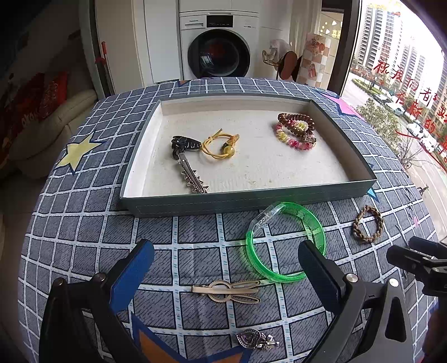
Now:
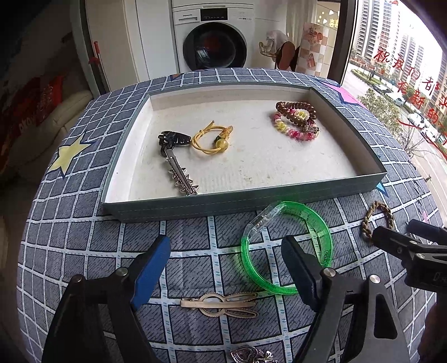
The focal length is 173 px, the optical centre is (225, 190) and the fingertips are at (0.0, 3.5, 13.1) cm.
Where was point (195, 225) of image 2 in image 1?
[205, 221]
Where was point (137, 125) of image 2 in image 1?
[150, 129]
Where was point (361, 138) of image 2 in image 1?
[355, 148]
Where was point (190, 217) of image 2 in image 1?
[200, 214]
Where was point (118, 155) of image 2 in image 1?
[133, 155]
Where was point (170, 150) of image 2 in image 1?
[182, 153]
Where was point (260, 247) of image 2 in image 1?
[262, 241]
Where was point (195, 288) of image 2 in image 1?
[204, 276]
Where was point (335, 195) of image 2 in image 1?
[328, 198]
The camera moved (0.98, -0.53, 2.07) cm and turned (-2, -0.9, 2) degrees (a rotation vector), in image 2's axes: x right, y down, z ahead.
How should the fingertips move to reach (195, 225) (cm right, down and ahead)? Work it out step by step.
Match in image 1: (205, 221)
Lens distortion: small
Corrected for the turn = (205, 221) rotated by (2, 0.9, -2) degrees = (209, 215)
Disparity in x = 209 - 195 = 14 px
Pixels from centre = 209 - 225 = -16 px
Depth = (focal length * move right - pixels from centre * move ahead) / disparity = (173 * 0.98 - (-16) * 2.07) / 14 = (169.54 - (-33.12)) / 14 = 202.66 / 14 = 14.5 cm
Right of the camera = (x - centre x) * depth / focal length = (195 - 225) * 14.5 / 173 = -2.5 cm
Down from the camera = (y - centre y) * depth / focal length = (225 - 190) * 14.5 / 173 = 2.9 cm
Offset = (right, down, depth) - fingertips = (-2.5, 2.9, 14.5) - (0.0, 3.5, 13.1) = (-2.5, -0.6, 1.4) cm
Would the fingertips close on that exact spot? no
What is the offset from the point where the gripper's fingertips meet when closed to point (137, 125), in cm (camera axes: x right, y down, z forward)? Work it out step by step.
Match in image 1: (150, 129)
Lens distortion: too large to triangulate
Depth ~ 19.6 cm
Right of the camera ~ -11.7 cm
Down from the camera ~ -8.7 cm
Offset = (right, down, depth) - fingertips = (-11.7, -8.7, 19.6) - (0.0, 3.5, 13.1) = (-11.7, -12.2, 6.5) cm
Would the fingertips close on that exact spot? no
